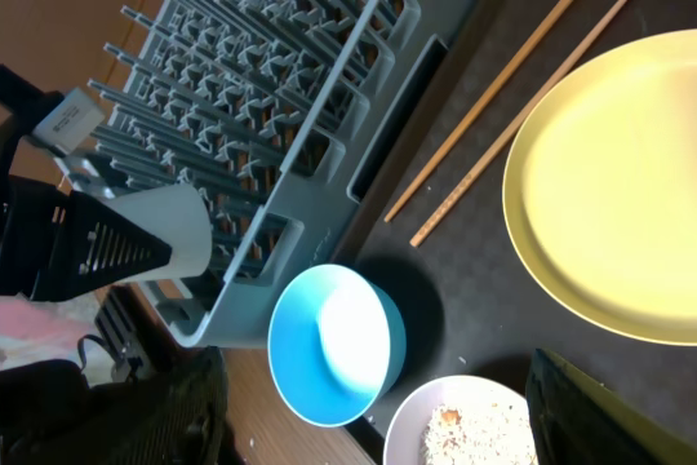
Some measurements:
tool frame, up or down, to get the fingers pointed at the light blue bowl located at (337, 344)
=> down
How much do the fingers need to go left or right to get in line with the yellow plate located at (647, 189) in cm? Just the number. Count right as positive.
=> 17.1
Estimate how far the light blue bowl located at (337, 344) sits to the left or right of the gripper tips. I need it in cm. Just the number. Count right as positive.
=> -3.1
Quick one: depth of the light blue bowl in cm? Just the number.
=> 36.5
